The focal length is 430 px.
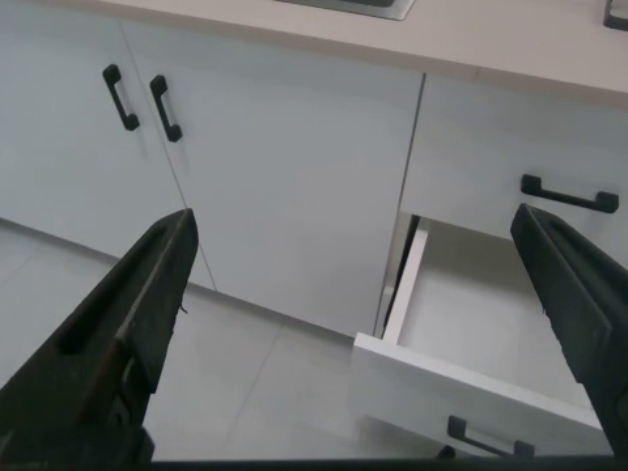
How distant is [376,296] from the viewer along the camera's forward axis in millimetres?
744

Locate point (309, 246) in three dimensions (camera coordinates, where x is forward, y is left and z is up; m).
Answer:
(0.707, 0.008, -0.018)

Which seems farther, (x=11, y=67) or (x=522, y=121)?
(x=11, y=67)

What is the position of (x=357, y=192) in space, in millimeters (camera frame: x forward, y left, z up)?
(577, -58, 57)

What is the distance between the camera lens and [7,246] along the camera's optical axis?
1173mm

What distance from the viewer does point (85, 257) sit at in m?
1.154

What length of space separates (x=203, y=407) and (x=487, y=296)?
2.075ft

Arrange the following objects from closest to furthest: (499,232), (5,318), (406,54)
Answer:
1. (406,54)
2. (499,232)
3. (5,318)

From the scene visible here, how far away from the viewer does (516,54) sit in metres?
0.400

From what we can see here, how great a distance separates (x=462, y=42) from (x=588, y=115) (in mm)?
137

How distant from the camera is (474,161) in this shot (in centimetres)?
47.7

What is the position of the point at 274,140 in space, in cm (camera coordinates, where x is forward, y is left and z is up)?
(56.2, 5.2, 12.4)

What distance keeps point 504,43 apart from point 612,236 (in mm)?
256

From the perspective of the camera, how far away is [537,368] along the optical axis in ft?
2.042

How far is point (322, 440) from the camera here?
34.78 inches

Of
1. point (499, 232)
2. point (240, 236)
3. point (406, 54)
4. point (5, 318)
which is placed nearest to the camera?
point (406, 54)

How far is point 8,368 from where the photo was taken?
3.229 ft

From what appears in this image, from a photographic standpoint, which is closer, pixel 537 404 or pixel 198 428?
pixel 537 404

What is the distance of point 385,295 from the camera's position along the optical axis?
0.738m

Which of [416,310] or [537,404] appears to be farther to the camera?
[416,310]

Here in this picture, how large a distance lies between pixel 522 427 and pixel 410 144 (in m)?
0.342

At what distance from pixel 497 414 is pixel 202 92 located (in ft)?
1.707

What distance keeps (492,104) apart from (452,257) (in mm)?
380
